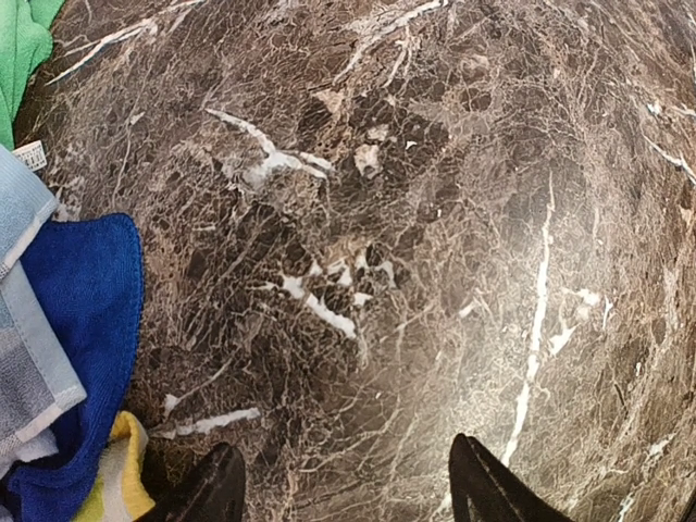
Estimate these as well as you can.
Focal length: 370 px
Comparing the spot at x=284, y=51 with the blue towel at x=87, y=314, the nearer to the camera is the blue towel at x=87, y=314.
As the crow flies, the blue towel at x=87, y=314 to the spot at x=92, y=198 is 6.0 cm.
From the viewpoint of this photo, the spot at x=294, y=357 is 15.6 cm away.
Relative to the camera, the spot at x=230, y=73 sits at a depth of 17.0 cm.
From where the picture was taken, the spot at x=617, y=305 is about 16.5 cm away.
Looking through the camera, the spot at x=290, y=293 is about 15.9 cm away.
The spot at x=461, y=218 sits 16.6 cm from the camera.
